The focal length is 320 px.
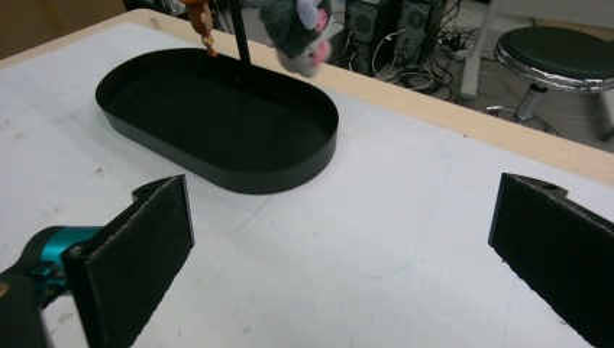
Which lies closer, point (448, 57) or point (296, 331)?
point (296, 331)

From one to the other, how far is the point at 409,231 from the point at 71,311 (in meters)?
0.258

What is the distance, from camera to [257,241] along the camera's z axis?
0.840ft

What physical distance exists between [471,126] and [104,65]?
1.670 ft

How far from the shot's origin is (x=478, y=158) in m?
0.316

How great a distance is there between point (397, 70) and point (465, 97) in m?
0.384

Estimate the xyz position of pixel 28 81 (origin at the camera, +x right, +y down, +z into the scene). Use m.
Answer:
(-0.380, -0.125, 0.427)

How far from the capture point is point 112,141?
342 mm

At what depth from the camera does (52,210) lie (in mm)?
279

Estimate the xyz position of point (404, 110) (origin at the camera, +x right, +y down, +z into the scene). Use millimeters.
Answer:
(126, -80, 404)

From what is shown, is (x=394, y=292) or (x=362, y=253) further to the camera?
(x=362, y=253)

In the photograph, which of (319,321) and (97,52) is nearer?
(319,321)

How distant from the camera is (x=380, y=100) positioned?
41.9cm

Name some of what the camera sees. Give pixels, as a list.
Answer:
- grey plush toy (293, 28)

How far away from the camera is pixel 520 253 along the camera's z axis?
0.266 feet

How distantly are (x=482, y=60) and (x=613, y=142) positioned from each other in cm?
73.8

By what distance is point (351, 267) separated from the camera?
0.240 meters

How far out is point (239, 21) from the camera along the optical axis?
1.095 feet
